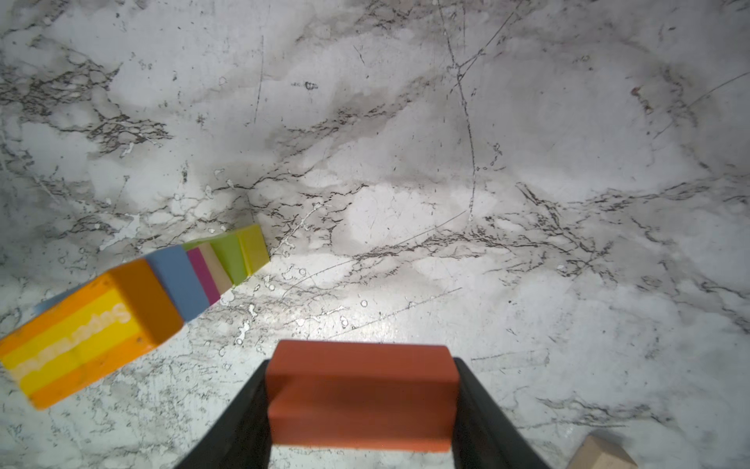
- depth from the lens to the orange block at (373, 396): 8.0 cm
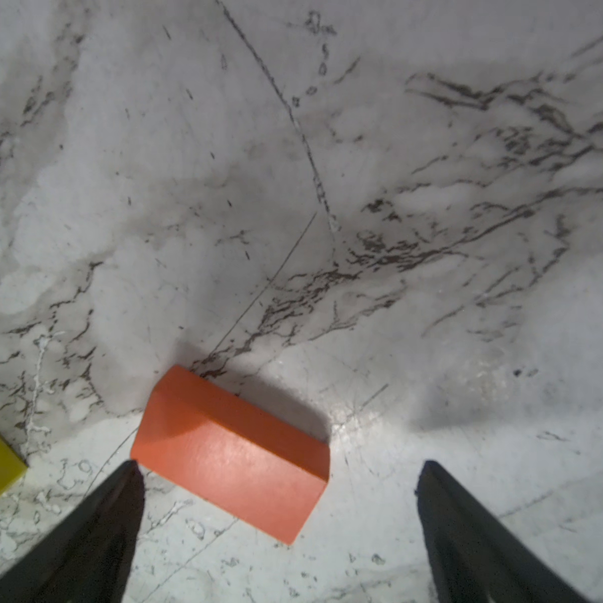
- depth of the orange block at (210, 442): 10.5 cm
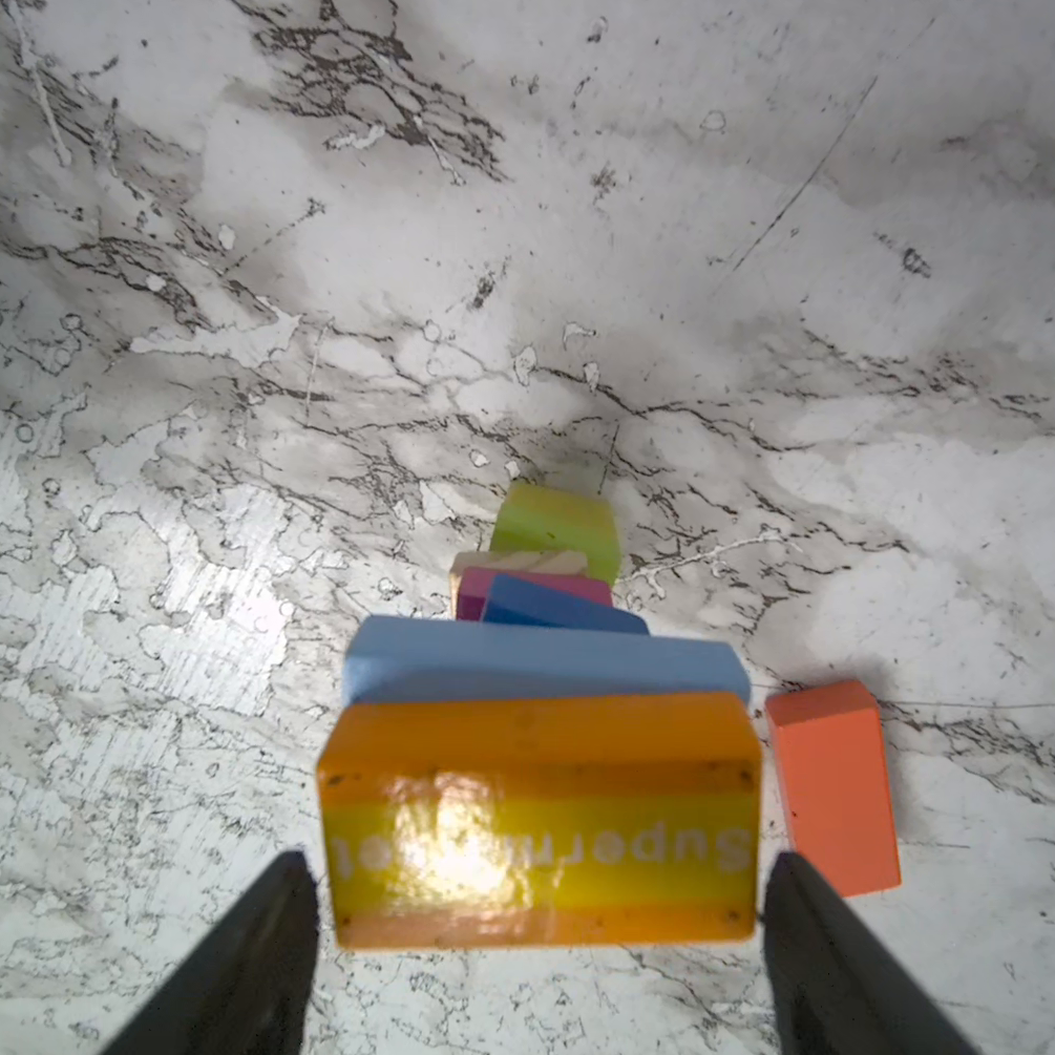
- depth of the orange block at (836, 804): 21.0 cm
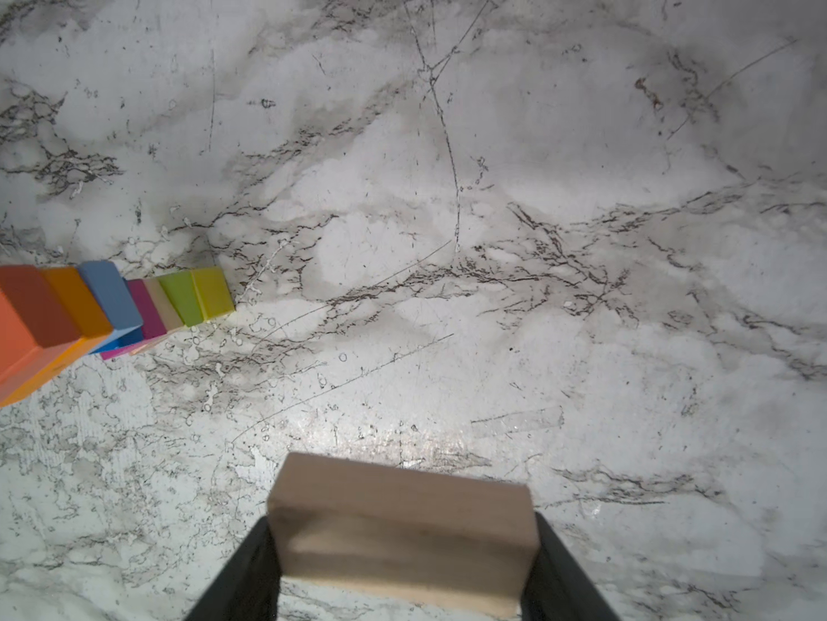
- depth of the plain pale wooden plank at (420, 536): 8.0 cm
